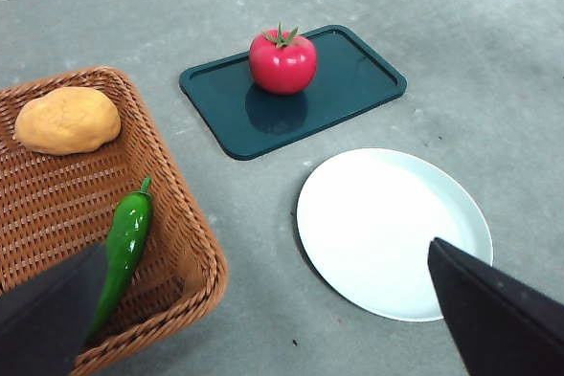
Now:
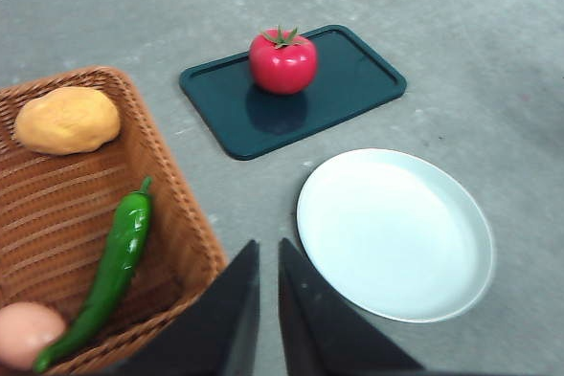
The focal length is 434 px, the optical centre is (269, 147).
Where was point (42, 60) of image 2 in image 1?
[42, 60]
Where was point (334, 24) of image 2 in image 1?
[334, 24]
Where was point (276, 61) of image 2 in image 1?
[276, 61]
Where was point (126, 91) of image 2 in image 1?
[127, 91]
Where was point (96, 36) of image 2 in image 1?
[96, 37]
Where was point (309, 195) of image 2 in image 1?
[309, 195]
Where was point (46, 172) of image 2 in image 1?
[47, 172]
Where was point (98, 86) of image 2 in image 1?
[98, 86]
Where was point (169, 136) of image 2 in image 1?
[170, 136]
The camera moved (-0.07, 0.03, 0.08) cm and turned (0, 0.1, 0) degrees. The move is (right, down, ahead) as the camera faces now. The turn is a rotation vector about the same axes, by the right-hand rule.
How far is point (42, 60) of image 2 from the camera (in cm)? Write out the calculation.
In image 1: (42, 60)
Lens distortion: small
With the camera's turn undone = (42, 60) rotated by (0, -0.1, 0) degrees = (41, 60)
Parallax in x = 41 - 42 = -1 px, too small to triangulate
Depth ≈ 56.1 cm
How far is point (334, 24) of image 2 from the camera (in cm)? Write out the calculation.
In image 1: (334, 24)
Lens distortion: small
With the camera's turn undone = (334, 24) rotated by (0, -0.1, 0) degrees = (333, 24)
Parallax in x = 333 - 334 = -1 px, too small to triangulate
Depth ≈ 65.5 cm
